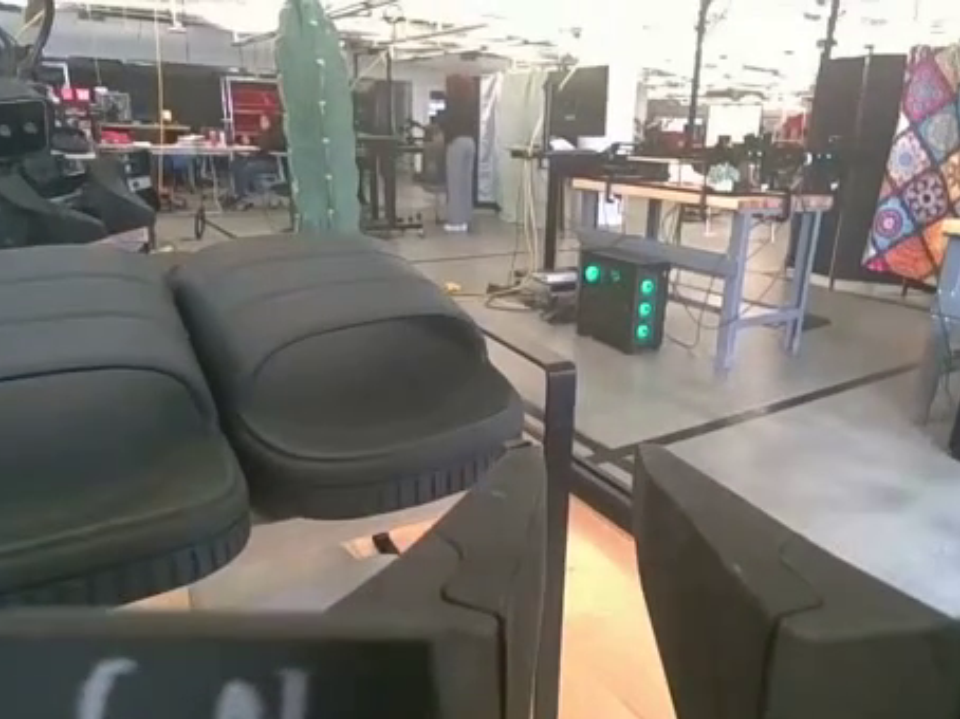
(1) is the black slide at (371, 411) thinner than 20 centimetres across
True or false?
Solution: true
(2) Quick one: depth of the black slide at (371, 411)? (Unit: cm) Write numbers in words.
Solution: nineteen centimetres
